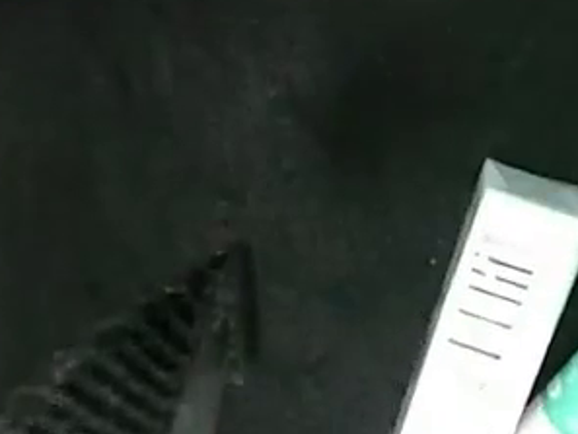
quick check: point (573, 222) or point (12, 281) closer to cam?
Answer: point (573, 222)
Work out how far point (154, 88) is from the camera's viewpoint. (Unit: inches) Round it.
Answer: 6 inches
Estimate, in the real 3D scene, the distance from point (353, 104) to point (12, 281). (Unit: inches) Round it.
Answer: 3 inches
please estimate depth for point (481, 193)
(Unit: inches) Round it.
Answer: 5 inches
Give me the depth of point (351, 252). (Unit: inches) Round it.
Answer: 6 inches
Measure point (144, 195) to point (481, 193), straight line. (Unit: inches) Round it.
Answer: 2 inches
